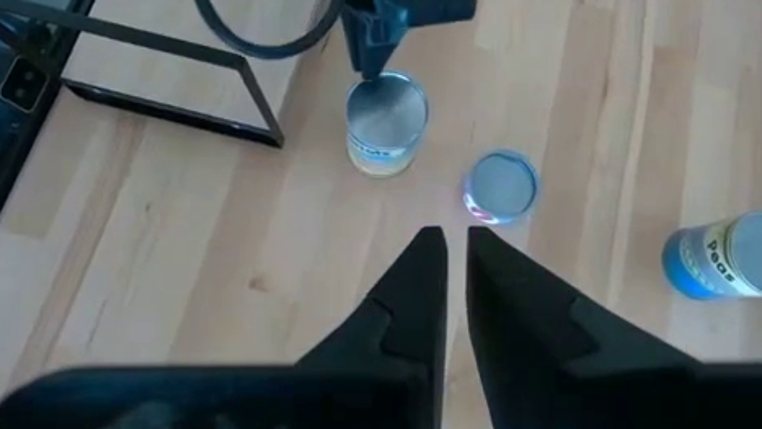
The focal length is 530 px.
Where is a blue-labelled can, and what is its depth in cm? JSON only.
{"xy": [744, 256], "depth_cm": 41.0}
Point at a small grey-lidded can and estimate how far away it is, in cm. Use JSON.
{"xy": [385, 100], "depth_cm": 42.2}
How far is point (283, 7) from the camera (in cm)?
49.9
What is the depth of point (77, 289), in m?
0.463
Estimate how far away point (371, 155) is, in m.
0.436
